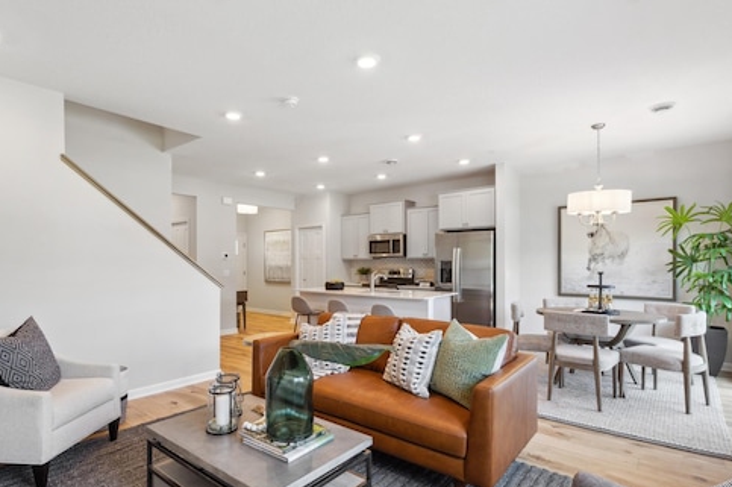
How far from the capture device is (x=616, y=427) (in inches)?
125

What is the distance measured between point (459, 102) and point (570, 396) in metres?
2.80

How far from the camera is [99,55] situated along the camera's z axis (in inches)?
105

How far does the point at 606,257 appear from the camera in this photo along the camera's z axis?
5.77m

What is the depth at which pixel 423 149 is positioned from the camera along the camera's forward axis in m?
5.16

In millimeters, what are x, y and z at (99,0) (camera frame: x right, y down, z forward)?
(-1401, -1263, 2134)

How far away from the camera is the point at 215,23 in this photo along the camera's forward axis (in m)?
2.38

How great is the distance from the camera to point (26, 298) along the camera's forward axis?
2.94 m

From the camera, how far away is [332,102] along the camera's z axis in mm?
3574

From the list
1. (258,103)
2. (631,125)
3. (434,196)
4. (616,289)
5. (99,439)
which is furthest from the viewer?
(434,196)

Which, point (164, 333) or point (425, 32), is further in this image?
point (164, 333)

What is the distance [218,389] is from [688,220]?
519 cm

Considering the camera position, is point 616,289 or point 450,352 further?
point 616,289

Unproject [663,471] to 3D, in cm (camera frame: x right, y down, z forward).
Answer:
(175, 135, 253)

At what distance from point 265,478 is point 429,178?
5.97m

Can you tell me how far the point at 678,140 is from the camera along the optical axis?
16.4ft

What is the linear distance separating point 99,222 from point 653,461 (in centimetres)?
437

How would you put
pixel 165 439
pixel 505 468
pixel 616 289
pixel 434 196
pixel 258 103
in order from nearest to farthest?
pixel 165 439 → pixel 505 468 → pixel 258 103 → pixel 616 289 → pixel 434 196

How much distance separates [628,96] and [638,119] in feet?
2.40

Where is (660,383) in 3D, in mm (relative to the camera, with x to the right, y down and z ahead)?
(2945, 1420, 4362)

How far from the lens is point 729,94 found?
367 centimetres

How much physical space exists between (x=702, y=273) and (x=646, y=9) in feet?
11.1

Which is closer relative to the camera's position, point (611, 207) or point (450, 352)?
point (450, 352)
